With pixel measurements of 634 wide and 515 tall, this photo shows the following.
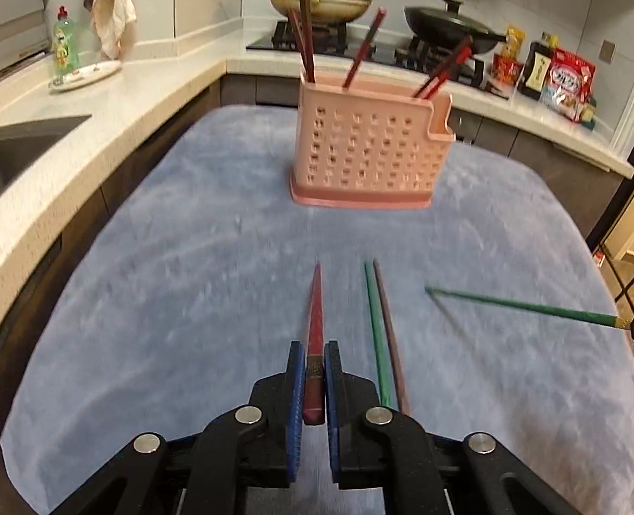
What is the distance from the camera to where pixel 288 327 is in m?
0.276

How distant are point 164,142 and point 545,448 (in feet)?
2.212

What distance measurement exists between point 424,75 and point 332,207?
62.1cm

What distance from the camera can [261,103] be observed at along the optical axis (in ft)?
2.586

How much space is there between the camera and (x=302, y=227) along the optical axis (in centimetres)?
36.3

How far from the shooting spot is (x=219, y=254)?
12.66 inches

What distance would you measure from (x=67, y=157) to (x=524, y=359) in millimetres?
584

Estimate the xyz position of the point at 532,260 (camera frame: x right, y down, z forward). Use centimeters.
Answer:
(29.1, 0.3, 38.2)

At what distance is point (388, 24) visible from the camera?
3.439 ft

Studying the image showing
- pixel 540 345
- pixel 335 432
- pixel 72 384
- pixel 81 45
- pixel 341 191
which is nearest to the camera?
pixel 335 432

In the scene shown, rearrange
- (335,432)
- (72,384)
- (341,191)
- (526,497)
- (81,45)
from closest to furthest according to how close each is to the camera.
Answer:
(526,497)
(335,432)
(72,384)
(341,191)
(81,45)

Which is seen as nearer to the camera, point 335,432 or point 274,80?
point 335,432

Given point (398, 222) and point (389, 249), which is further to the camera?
point (398, 222)

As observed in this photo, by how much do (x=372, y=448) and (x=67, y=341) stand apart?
0.946 feet

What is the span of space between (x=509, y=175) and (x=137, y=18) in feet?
3.130

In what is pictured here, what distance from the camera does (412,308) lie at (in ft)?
1.007

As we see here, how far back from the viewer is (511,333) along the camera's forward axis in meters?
0.297

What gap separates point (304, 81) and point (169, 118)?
0.328 meters

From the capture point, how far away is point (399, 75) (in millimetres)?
713

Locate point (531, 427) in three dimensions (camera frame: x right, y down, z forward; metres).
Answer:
(0.196, 0.153, 0.226)

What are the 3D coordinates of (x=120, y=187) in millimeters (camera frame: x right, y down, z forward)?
(-290, -105, 424)

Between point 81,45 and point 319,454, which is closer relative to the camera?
point 319,454

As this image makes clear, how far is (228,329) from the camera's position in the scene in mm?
266
